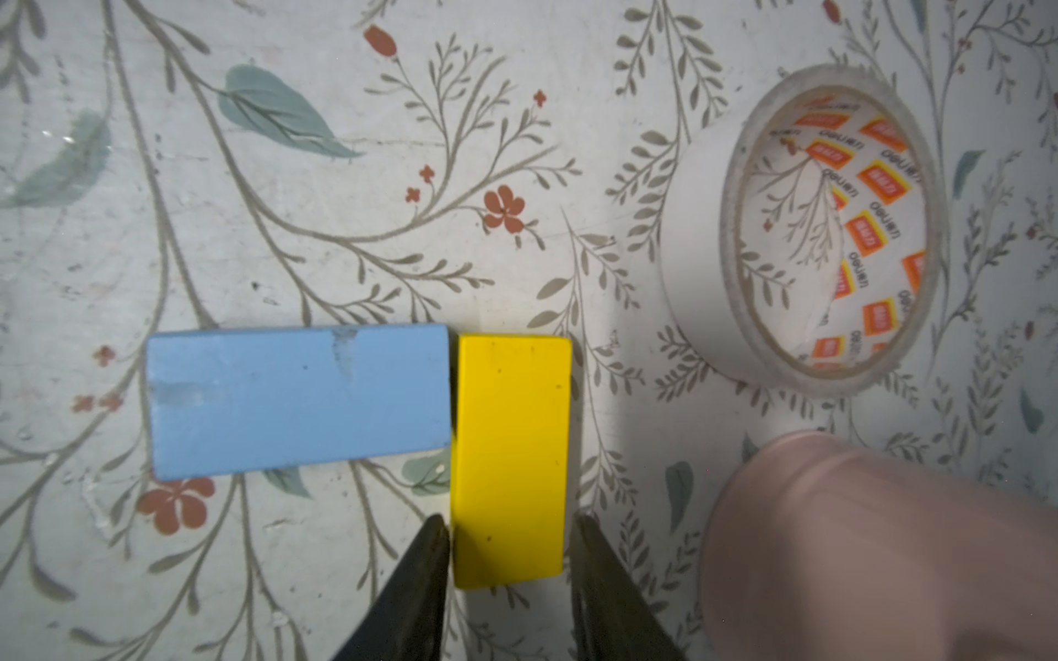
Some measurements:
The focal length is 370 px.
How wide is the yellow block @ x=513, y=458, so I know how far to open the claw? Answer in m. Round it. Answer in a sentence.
The width of the yellow block @ x=513, y=458 is 0.03 m.
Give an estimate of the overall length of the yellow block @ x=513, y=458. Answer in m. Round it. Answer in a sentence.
Taking its longest dimension, the yellow block @ x=513, y=458 measures about 0.06 m.
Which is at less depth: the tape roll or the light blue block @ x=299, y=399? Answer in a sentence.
In the depth comparison of the tape roll and the light blue block @ x=299, y=399, the closer one is the light blue block.
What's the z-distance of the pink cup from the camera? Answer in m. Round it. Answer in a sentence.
Measured from the camera, the pink cup is 0.10 m away.
